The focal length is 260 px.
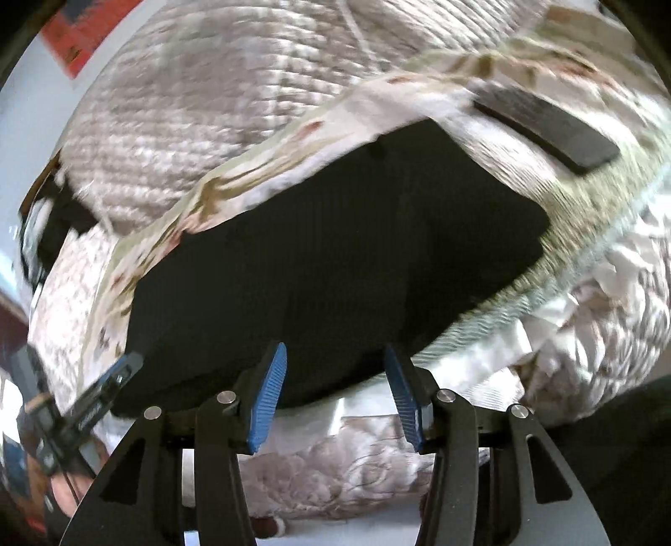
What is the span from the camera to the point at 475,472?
0.043 meters

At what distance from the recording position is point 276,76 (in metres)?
0.375

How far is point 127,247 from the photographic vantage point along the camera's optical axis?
50.9 cm

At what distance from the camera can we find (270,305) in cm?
16.6

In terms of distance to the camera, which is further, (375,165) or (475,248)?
(375,165)

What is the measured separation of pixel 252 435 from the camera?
63 millimetres

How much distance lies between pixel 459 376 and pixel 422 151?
153mm

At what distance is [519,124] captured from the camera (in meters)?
0.148

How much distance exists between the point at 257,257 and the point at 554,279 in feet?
0.672

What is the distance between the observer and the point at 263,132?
46.5 cm

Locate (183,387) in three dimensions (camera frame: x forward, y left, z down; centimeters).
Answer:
(16.2, 11.5, 8.0)

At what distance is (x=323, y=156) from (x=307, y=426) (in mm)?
278

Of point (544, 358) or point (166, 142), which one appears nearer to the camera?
point (544, 358)

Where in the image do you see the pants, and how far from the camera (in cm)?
(336, 261), 15.5 cm

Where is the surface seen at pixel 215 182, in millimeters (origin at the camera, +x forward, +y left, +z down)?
(414, 217, -181)

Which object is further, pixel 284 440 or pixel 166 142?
pixel 166 142

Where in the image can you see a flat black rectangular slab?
(545, 126)

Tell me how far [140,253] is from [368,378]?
0.560 m

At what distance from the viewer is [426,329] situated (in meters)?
0.122
